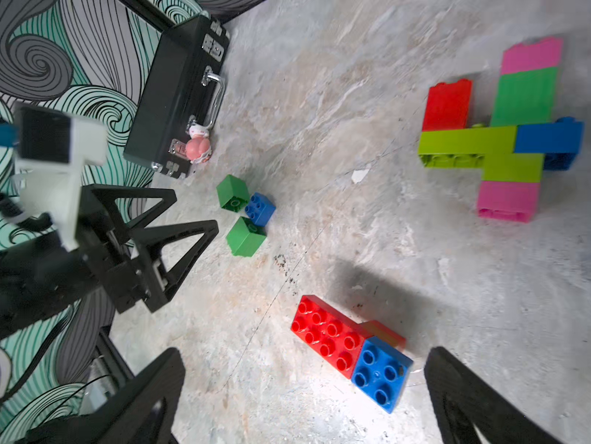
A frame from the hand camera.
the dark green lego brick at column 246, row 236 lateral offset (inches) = left: 2.7
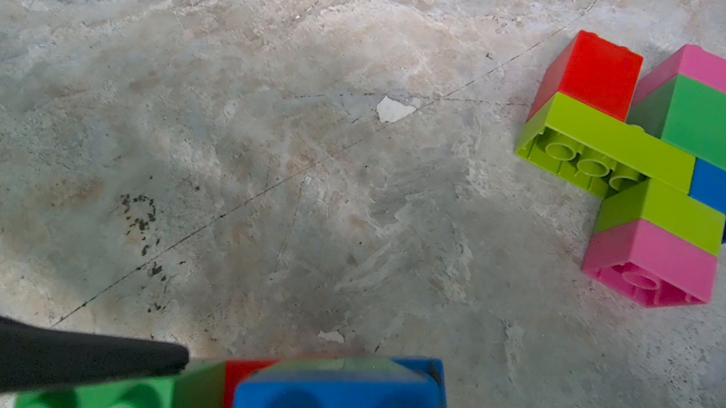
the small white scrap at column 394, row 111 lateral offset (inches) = right: 1.4
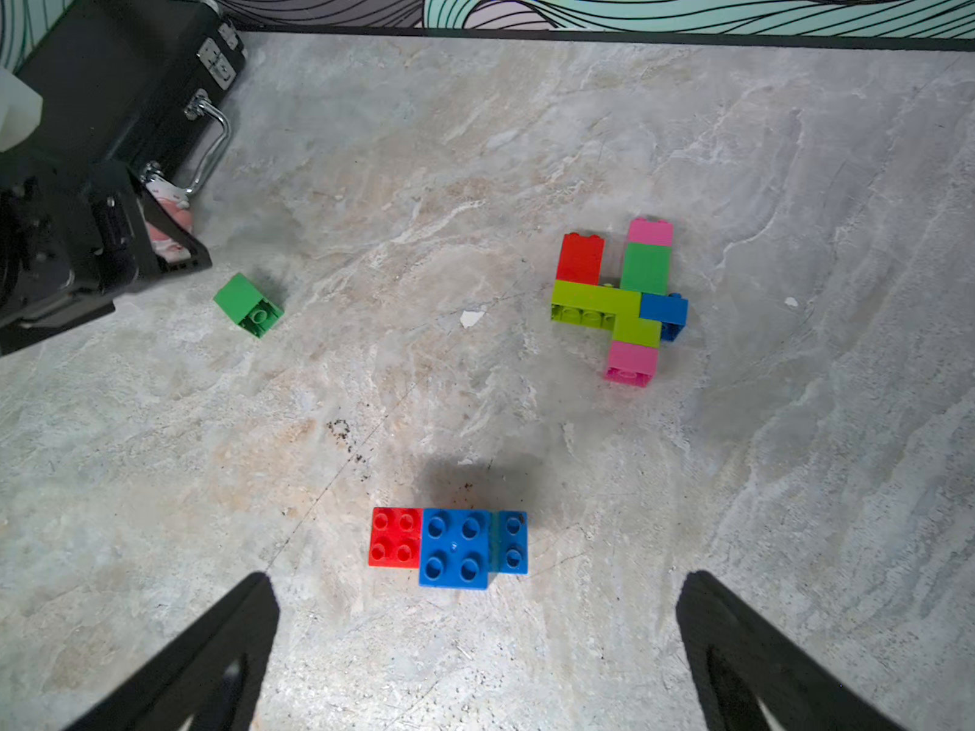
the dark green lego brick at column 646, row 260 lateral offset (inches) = right: 5.4
